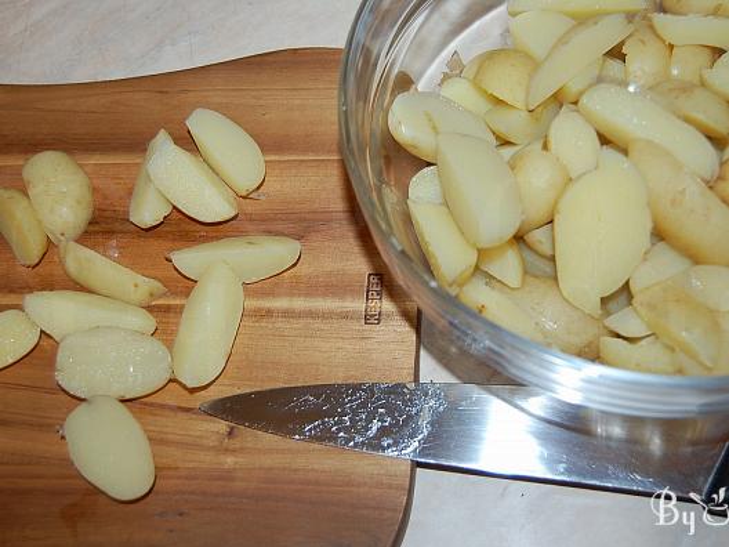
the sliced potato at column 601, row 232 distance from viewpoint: 468 mm
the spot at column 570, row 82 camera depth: 504 mm
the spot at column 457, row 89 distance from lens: 526 mm
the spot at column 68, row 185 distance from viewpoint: 544 mm
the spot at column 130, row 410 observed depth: 511 mm
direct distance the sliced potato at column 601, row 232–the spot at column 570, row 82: 69 mm
